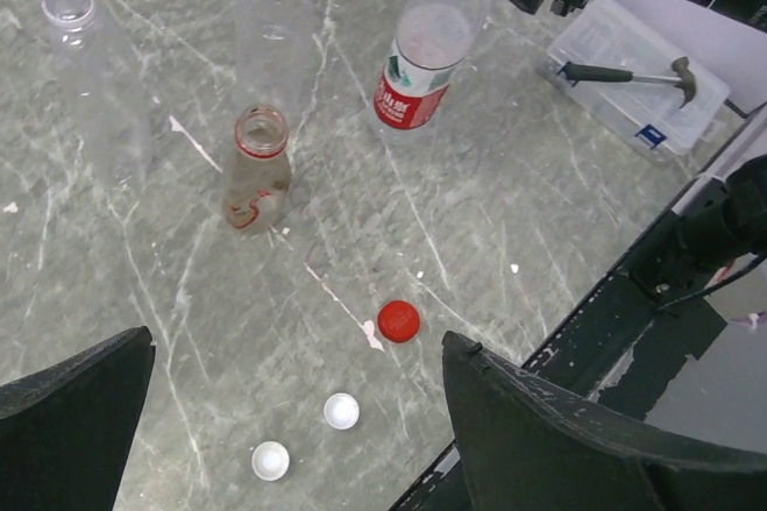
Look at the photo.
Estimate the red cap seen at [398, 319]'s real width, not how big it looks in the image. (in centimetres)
I'd estimate 3.9 centimetres.
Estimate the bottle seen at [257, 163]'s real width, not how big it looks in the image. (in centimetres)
I'd estimate 5.4 centimetres.
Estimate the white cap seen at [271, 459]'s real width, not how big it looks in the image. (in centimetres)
I'd estimate 3.1 centimetres.
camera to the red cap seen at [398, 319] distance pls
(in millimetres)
Maybe 481 millimetres.
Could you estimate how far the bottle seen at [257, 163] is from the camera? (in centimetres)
About 39.0 centimetres from the camera.
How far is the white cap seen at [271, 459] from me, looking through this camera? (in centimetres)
42.5 centimetres, roughly.
